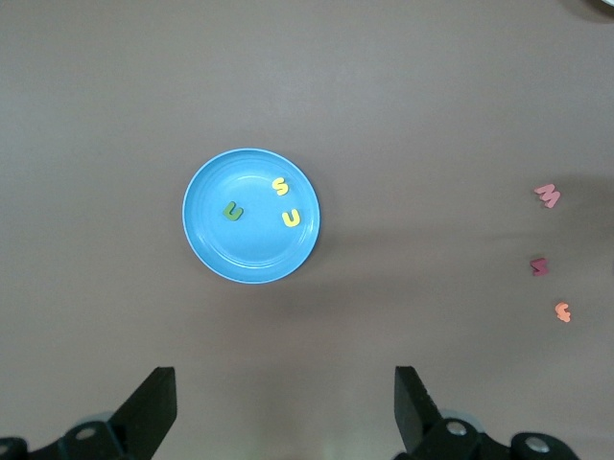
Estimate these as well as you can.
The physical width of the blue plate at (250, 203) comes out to 196 millimeters.
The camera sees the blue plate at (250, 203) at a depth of 547 millimeters.
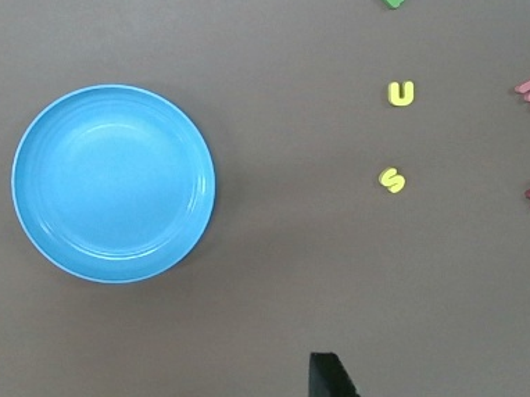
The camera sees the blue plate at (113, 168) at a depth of 539 millimeters.
